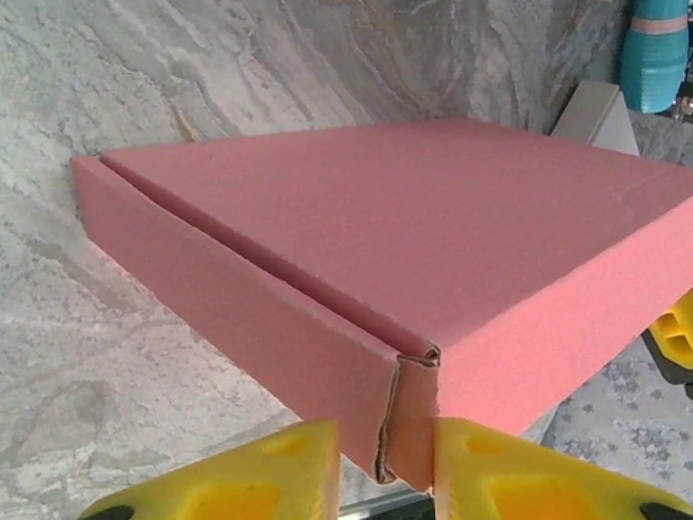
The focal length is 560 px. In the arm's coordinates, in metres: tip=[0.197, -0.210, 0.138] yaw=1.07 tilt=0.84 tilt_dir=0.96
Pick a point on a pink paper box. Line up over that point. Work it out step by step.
Pink paper box: pixel (400, 275)
Going straight down, the gripper lands at: (308, 394)
Gap right in the picture ≈ 0.026 m
Gap up in the picture ≈ 0.013 m
Picture right, in the arm's axes = (cos(yaw), sin(yaw)) = (cos(1.07), sin(1.07)) = (0.480, 0.877)
Picture up, in the arm's axes = (-sin(yaw), cos(yaw)) = (-0.877, 0.480)
Move = gap right × picture right + gap up × picture up = 0.026 × (0.480, 0.877) + 0.013 × (-0.877, 0.480) = (0.001, 0.029) m
Goal = tip + move = (0.197, -0.210) + (0.001, 0.029) = (0.198, -0.181) m
Length of the move = √(0.001² + 0.029²) = 0.029 m
Already lined up (within 0.02 m)? 0.029 ≥ 0.02, so no
